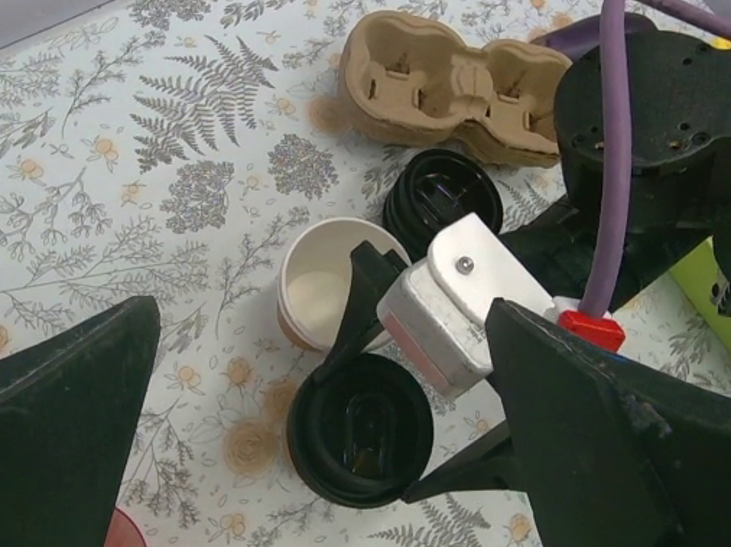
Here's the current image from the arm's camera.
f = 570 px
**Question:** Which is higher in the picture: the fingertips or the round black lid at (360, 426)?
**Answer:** The fingertips.

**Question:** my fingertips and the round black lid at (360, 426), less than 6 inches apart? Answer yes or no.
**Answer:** No.

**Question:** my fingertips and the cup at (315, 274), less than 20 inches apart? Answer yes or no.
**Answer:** Yes.

